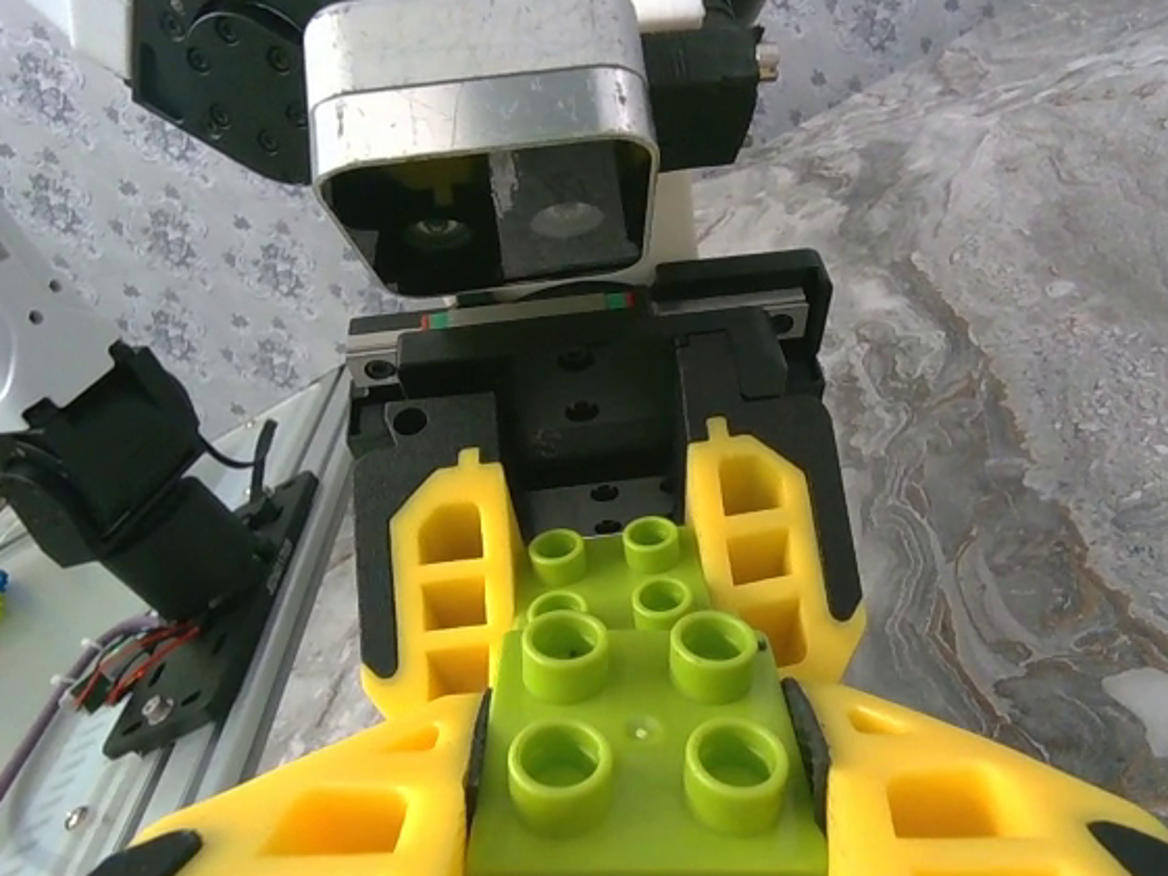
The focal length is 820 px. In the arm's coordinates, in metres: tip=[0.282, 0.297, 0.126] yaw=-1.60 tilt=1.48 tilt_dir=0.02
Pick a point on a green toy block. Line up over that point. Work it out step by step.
Green toy block: pixel (615, 573)
Going straight down, the gripper lands at: (638, 737)
Gap right in the picture ≈ -0.009 m
Gap up in the picture ≈ 0.042 m
Picture right, in the arm's axes = (cos(yaw), sin(yaw)) = (cos(-1.60), sin(-1.60)) = (-0.029, -1.000)
Picture up, in the arm's axes = (-sin(yaw), cos(yaw)) = (1.000, -0.029)
Move = gap right × picture right + gap up × picture up = -0.009 × (-0.029, -1.000) + 0.042 × (1.000, -0.029) = (0.042, 0.008) m
New position = tip + move = (0.282, 0.297) + (0.042, 0.008) = (0.324, 0.305) m
Distance to move = √(0.042² + 0.008²) = 0.043 m
Already lined up (within 0.02 m)? 0.043 ≥ 0.02, so no
